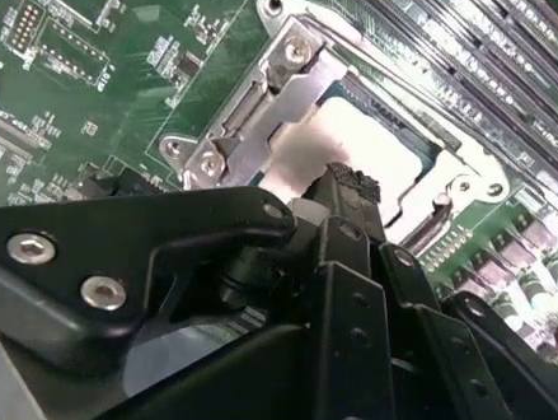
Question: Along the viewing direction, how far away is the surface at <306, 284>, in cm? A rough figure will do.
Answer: 10 centimeters

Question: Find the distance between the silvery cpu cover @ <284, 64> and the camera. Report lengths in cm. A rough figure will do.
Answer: 15 centimeters

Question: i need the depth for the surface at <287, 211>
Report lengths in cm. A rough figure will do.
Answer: 12 centimeters

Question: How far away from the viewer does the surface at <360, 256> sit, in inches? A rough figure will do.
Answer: 4 inches

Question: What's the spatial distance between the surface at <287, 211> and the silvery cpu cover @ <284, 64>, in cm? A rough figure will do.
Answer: 5 centimeters

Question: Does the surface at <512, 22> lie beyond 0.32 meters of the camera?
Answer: no

